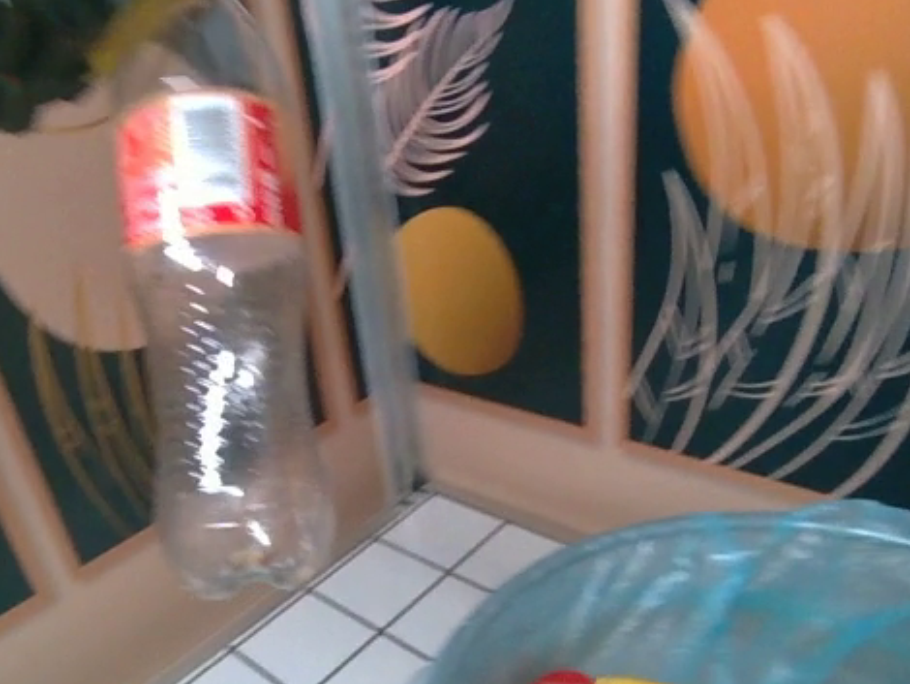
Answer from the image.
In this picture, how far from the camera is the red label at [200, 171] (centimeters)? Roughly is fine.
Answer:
24 centimeters
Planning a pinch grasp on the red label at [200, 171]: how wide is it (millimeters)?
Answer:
52 millimeters
